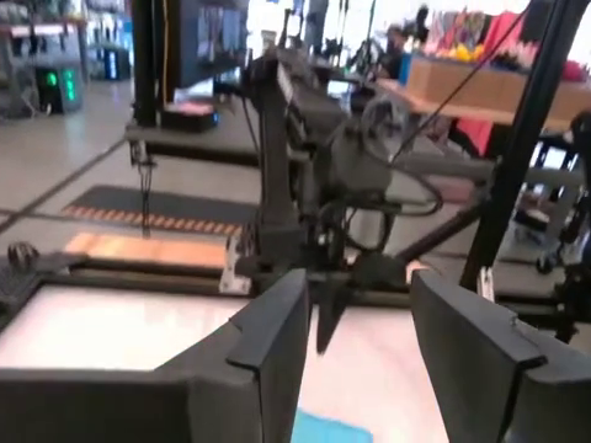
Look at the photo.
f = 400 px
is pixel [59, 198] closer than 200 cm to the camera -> Nope
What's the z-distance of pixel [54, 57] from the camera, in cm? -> About 452.8 cm
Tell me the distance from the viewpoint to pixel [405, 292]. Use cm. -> About 72.0 cm
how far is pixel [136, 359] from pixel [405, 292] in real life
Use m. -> About 0.454 m
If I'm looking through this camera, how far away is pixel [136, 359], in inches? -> About 21.9 in
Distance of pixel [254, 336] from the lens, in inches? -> About 2.8 in
